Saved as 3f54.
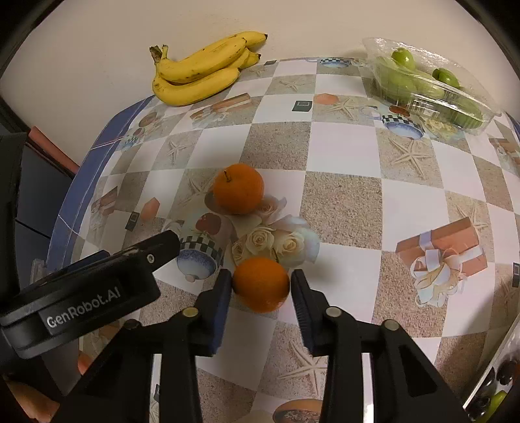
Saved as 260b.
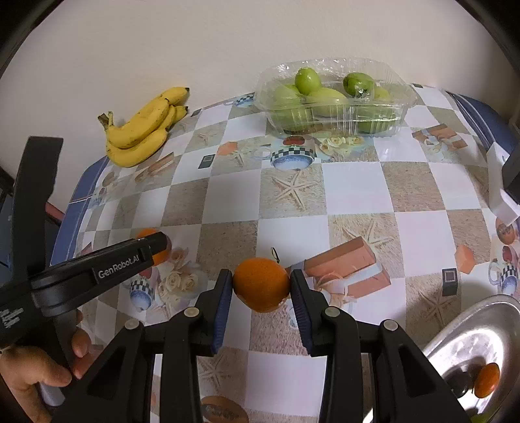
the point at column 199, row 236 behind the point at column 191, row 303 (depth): 3 centimeters
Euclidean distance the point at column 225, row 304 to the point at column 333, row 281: 10 centimeters
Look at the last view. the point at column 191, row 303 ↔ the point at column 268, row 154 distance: 19 centimeters
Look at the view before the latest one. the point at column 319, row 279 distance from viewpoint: 13 centimeters
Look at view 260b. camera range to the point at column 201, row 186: 24 centimeters
